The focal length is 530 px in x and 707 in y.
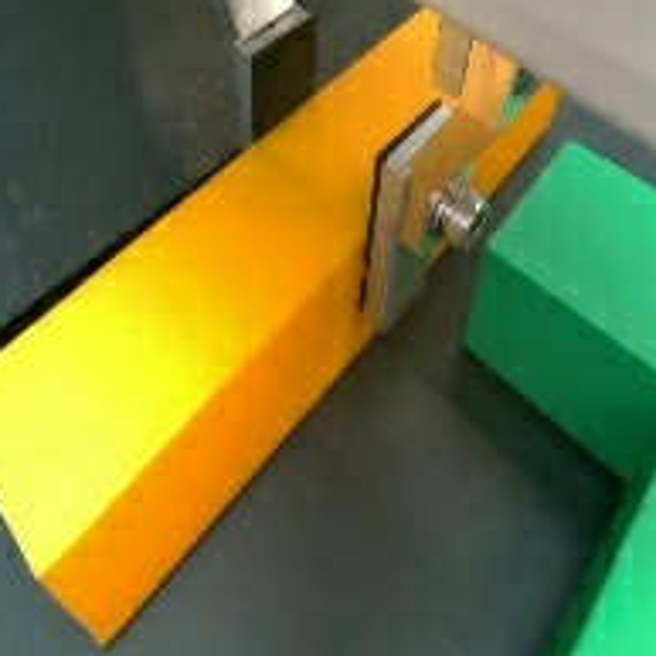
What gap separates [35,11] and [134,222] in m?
0.053

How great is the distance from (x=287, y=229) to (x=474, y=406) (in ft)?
0.208

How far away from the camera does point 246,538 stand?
12.7 centimetres

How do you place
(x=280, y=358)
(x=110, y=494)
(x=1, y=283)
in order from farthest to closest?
(x=1, y=283), (x=280, y=358), (x=110, y=494)

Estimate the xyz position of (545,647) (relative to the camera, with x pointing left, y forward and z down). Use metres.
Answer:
(-0.047, 0.117, 0.052)

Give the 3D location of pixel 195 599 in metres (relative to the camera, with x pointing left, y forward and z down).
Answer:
(0.031, 0.120, 0.047)

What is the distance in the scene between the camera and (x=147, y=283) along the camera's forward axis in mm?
114

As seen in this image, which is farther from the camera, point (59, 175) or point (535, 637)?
point (59, 175)

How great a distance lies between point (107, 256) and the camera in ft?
0.553

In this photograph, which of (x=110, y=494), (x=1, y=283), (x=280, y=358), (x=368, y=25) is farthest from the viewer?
(x=368, y=25)

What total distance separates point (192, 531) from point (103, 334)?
40mm

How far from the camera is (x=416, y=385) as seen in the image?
0.492 feet

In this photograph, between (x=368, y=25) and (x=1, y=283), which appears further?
(x=368, y=25)

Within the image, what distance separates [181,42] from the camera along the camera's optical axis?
177 millimetres

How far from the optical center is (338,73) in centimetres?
21.4

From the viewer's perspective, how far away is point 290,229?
0.124 meters

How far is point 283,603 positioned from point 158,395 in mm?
48

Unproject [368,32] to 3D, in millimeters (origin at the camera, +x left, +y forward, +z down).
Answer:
(-17, 221, -91)

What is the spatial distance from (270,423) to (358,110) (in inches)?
2.69

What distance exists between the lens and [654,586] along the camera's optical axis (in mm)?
93

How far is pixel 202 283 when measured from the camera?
115 mm

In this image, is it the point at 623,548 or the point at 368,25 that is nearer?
the point at 623,548

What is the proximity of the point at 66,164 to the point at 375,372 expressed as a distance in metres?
0.104
